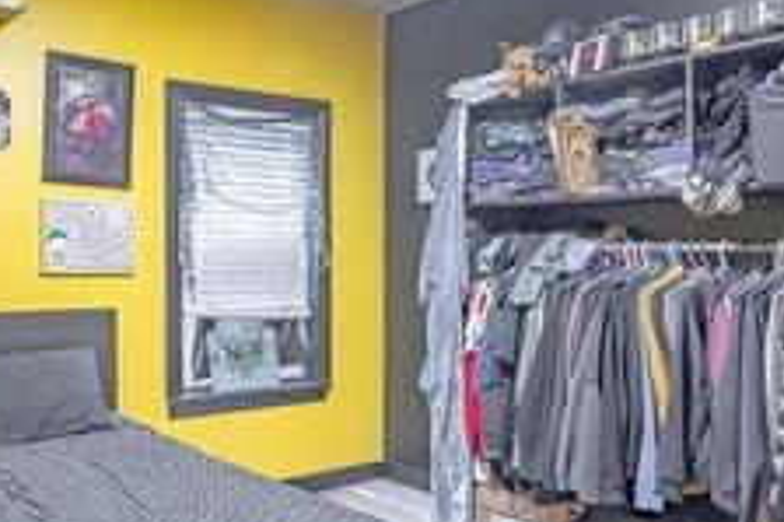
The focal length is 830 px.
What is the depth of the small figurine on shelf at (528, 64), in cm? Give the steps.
Edge pixels: (499, 67), (550, 67)
True size ≈ 20.1 cm
Size in the image = 550 − 499 = 51 px
Depth = focal length × true size / size in the image = 830 × 20.1 / 51 = 327.1 cm
